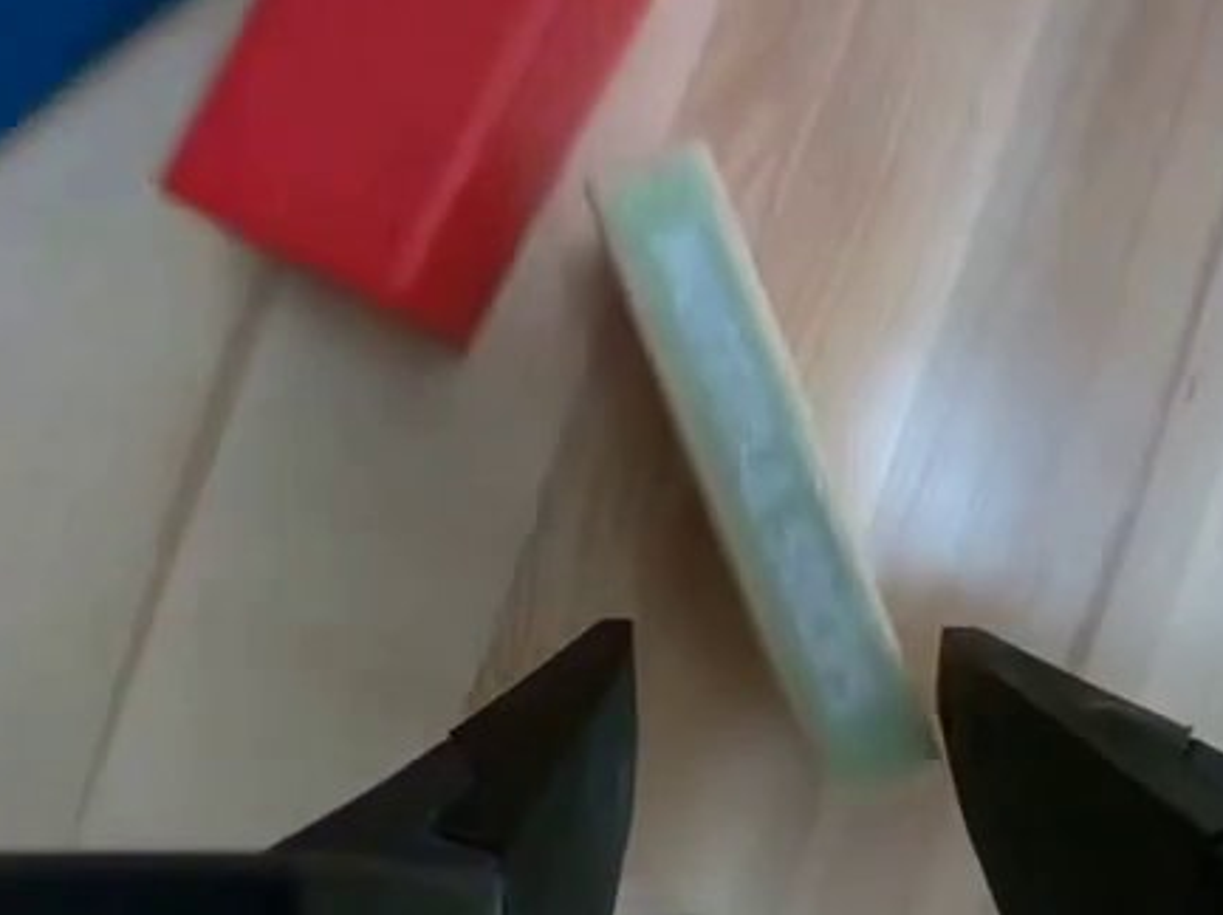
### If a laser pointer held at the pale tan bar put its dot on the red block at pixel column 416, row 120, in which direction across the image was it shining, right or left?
left

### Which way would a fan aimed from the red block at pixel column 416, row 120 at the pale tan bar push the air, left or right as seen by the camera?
right

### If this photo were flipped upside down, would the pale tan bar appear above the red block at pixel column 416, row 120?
yes

